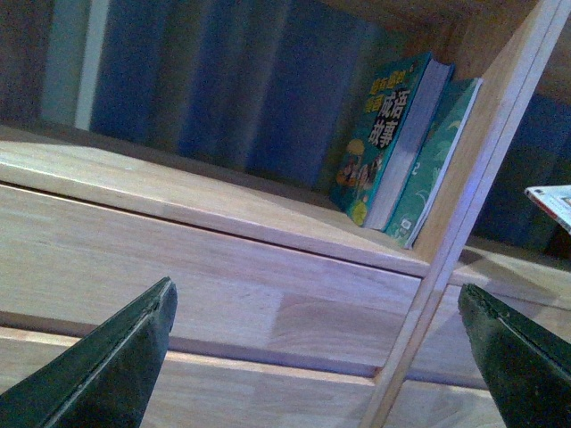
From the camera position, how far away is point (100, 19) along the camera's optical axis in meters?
0.618

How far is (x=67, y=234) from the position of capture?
1.124 ft

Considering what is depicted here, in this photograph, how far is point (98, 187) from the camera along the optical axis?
1.112 ft

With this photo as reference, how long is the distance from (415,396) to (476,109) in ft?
1.273

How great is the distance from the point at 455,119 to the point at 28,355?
551 mm

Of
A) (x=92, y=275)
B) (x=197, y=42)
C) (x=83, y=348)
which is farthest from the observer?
(x=197, y=42)

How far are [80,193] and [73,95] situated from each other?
0.418 meters

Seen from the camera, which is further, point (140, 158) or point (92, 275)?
point (140, 158)

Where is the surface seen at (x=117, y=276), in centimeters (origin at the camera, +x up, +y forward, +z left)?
(-5.9, 36.4, 17.2)

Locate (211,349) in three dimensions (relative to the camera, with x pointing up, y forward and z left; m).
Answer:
(-0.154, 0.418, 0.087)

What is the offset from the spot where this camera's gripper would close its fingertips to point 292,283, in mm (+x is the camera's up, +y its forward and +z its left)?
(-51, 299, 1)

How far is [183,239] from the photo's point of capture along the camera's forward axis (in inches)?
14.34

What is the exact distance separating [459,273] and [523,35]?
27.2 centimetres

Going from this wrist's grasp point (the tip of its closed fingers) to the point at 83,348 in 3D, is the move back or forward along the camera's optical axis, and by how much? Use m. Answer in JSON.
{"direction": "back", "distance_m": 0.031}

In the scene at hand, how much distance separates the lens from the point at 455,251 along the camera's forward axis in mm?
427

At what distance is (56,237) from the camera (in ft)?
1.123

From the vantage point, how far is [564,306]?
49.4cm

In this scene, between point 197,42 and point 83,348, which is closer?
point 83,348

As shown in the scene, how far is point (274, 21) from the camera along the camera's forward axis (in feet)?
2.169

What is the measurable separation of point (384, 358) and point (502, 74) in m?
0.363

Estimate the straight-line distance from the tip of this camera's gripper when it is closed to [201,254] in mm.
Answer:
288

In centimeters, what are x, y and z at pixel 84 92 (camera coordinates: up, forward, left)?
(23.3, 65.0, 37.0)

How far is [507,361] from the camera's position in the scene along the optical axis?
82 mm

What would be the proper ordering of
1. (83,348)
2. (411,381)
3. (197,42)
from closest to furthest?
(83,348) < (411,381) < (197,42)

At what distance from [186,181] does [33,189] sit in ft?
0.570

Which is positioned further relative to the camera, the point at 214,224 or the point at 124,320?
the point at 214,224

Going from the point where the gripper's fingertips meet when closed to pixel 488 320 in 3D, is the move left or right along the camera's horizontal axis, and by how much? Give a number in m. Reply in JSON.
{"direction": "right", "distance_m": 0.042}
